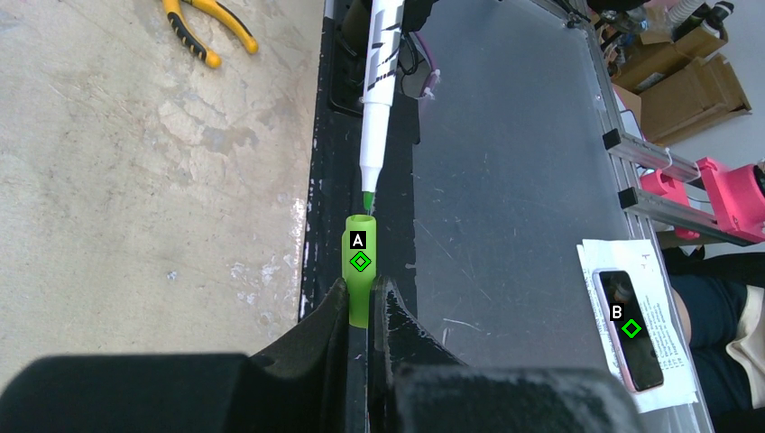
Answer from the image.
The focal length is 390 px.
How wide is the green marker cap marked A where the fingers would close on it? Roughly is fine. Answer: 12mm
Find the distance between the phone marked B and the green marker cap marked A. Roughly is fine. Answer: 513mm
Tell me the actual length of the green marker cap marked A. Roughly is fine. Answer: 41mm
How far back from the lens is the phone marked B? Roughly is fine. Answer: 508mm
